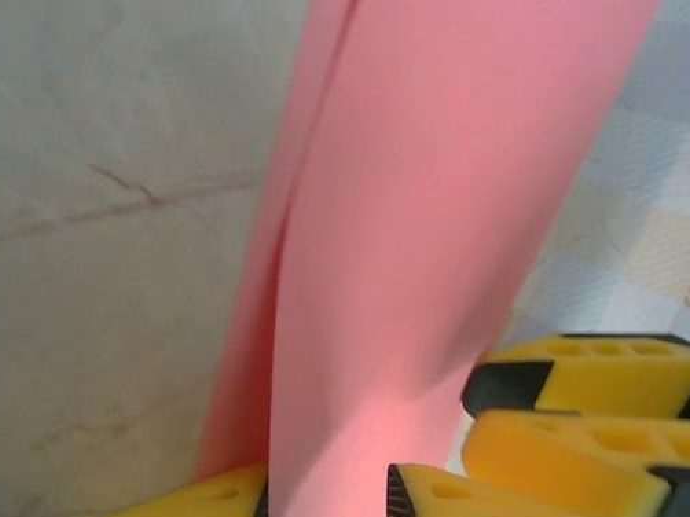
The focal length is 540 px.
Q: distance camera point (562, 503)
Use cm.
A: 10.2
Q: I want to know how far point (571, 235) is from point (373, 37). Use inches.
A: 4.7
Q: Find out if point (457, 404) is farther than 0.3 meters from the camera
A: No.
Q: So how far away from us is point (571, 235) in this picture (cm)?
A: 16.7
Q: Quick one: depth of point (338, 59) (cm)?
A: 6.7
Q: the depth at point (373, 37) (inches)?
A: 2.8
